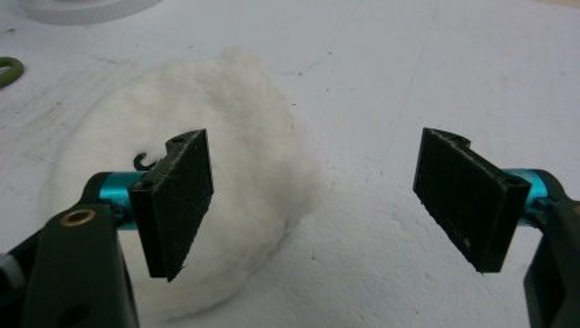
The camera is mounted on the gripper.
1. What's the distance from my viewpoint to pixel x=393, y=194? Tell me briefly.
16.1 cm from the camera.
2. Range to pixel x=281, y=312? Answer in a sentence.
Its depth is about 12.8 cm.
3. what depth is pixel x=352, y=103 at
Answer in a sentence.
Its depth is about 20.5 cm.
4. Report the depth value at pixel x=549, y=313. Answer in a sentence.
It's roughly 6.0 cm from the lens.
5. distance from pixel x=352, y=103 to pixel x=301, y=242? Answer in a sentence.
I get 10.6 cm.
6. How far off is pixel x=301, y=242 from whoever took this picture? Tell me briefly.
14.7 cm.
